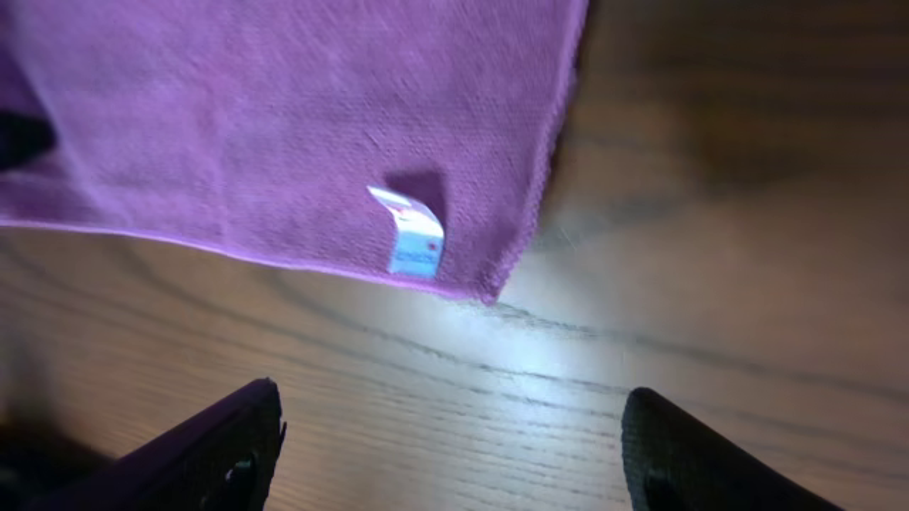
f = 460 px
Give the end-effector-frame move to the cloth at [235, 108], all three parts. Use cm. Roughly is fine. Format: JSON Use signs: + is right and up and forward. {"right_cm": -9, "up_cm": 5, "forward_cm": 12}
